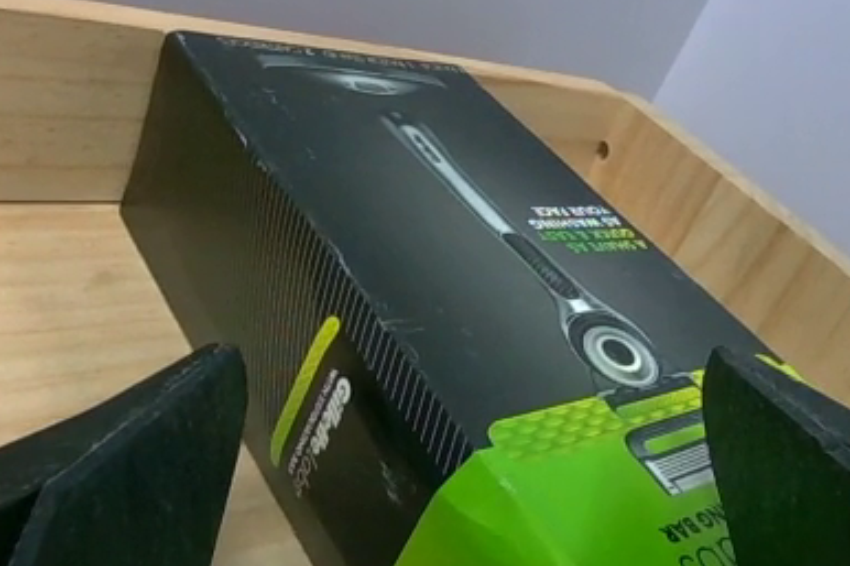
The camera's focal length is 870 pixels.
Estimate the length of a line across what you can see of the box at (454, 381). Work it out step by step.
True span ≈ 10.6 cm
Opposite edges: (270, 483), (672, 262)
Apparent span = √((672 - 270)² + (483 - 262)²) = 459 px
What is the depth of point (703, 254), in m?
0.311
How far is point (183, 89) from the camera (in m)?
0.207
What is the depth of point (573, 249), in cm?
20.0
